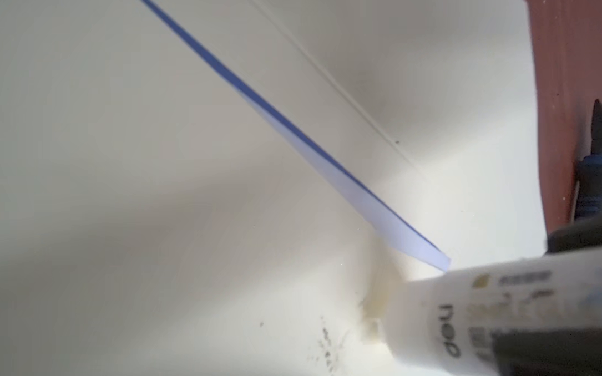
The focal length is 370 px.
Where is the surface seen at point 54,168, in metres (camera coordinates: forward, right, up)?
(0.065, -0.040, 0.003)

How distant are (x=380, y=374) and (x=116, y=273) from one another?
0.08m

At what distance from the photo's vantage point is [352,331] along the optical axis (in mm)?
104

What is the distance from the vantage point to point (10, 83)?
6.3 cm

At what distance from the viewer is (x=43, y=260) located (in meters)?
0.06

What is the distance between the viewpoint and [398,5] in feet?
0.41

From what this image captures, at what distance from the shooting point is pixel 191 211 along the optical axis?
7.8 cm

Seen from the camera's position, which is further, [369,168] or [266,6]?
[369,168]

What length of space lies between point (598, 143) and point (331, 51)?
10.40 inches

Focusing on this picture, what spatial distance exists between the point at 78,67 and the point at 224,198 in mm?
33

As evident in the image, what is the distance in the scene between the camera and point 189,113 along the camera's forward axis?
0.260 feet

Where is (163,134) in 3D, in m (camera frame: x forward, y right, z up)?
(0.076, -0.026, 0.009)

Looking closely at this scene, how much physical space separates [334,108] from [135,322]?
6.8 centimetres

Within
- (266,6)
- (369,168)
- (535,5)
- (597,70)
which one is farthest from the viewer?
(597,70)

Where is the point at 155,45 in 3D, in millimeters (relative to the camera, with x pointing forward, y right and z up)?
(76, -27, 25)

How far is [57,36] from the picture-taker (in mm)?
67

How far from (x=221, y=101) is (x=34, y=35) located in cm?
3.2

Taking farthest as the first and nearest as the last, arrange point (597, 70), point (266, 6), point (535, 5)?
point (597, 70)
point (535, 5)
point (266, 6)

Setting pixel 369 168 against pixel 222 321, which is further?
pixel 369 168

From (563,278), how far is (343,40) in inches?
3.08

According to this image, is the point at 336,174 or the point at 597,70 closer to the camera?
the point at 336,174

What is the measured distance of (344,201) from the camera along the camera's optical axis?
0.345ft

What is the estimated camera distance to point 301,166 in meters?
0.10
